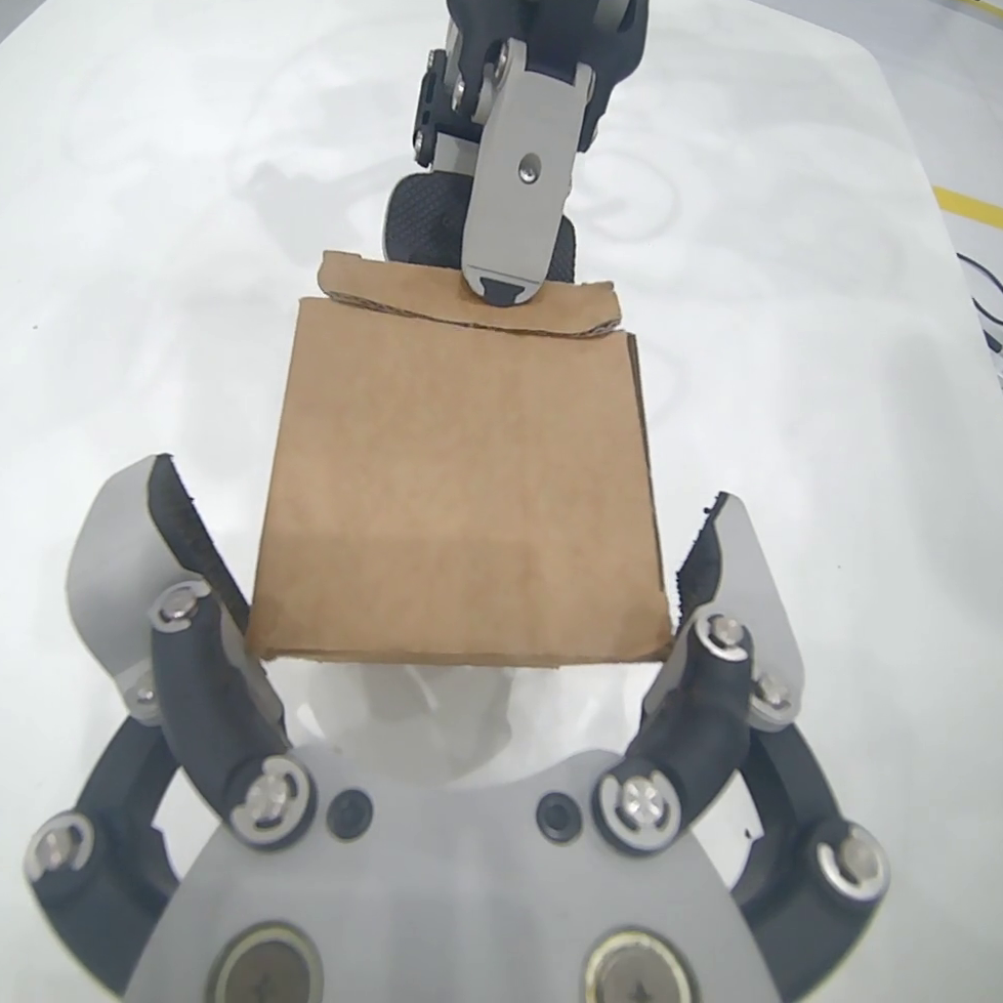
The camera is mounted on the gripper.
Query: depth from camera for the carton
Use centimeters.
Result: 9.7 cm
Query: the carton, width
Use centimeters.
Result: 7.9 cm
